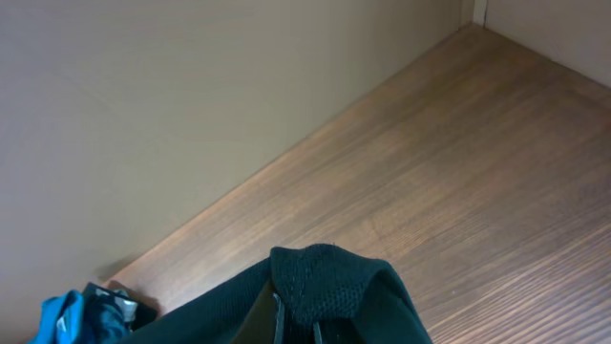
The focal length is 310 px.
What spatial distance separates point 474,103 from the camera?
25.70 inches

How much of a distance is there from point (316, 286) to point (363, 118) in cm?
71.9

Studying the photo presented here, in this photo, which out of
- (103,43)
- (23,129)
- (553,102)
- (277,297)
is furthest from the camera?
(553,102)

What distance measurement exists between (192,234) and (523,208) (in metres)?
0.741

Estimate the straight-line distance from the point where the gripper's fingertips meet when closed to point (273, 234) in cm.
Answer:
63.0

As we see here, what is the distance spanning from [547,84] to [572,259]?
344mm

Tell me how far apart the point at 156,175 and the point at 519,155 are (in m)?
0.742

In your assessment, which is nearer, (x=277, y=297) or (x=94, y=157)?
(x=277, y=297)

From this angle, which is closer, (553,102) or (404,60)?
(553,102)

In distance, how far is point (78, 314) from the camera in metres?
0.667

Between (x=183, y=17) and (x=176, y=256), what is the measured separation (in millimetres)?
586

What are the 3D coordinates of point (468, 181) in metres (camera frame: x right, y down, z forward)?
(0.311, 0.019, 0.579)

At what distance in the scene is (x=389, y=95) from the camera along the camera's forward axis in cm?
76.2

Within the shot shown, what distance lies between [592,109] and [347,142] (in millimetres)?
458

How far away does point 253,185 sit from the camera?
2.666 feet

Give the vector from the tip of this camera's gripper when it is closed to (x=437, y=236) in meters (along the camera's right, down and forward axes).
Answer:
(0.243, 0.083, 0.461)

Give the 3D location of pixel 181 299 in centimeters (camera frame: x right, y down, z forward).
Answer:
(-28.9, 30.7, 73.6)

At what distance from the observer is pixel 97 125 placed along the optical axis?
22.08 inches

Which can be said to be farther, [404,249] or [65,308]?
[65,308]

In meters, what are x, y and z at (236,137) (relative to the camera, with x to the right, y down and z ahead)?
(-0.153, -0.078, 0.717)

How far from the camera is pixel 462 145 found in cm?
61.7

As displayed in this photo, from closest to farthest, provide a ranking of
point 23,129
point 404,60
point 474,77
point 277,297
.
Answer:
point 277,297
point 23,129
point 474,77
point 404,60

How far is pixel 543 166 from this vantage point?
0.535 metres

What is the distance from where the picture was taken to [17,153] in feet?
1.749

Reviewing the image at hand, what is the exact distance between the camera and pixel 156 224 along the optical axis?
2.662 feet

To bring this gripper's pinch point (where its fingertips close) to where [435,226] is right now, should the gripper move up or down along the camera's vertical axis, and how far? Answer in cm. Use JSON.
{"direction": "down", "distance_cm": 6.7}

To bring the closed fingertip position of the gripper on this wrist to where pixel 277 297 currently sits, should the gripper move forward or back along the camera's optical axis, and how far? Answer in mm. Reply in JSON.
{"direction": "back", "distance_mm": 22}
